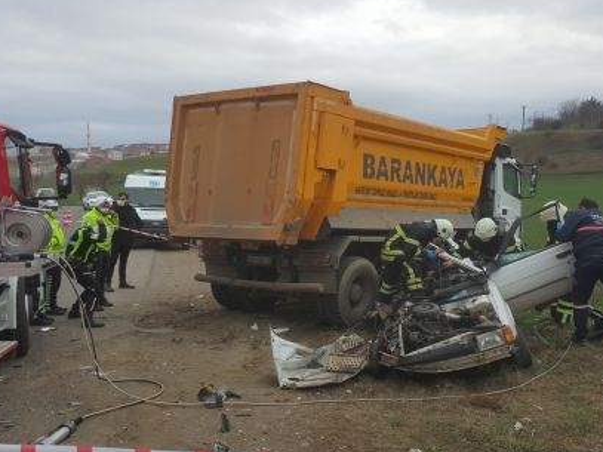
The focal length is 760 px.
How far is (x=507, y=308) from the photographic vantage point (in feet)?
21.7

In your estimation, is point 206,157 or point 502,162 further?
point 502,162

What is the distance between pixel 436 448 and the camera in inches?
194

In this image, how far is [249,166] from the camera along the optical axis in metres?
8.92

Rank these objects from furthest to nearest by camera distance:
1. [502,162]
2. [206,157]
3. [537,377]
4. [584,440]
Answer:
1. [502,162]
2. [206,157]
3. [537,377]
4. [584,440]

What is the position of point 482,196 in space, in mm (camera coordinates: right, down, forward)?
(2865, -470, 11997)

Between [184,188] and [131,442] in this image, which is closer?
[131,442]

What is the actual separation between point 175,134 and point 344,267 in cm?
275

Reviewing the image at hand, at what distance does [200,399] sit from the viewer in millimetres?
6067

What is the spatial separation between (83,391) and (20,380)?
84cm

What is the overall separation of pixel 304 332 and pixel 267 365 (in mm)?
1777

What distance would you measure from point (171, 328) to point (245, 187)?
198cm

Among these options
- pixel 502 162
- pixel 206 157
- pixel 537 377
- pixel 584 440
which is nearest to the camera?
pixel 584 440

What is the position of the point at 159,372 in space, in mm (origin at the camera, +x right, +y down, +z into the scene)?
(-1310, 1354, 7130)

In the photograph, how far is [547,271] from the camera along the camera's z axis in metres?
7.99

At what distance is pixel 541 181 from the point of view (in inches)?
2435

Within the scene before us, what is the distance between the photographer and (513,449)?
4.86 meters

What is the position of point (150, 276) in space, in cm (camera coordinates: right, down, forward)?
(-289, 97, 1485)

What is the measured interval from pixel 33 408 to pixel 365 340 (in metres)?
3.22

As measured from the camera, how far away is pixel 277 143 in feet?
28.3

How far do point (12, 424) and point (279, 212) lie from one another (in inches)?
147

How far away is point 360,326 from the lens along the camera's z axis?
9.04 m

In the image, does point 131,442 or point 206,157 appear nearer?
point 131,442
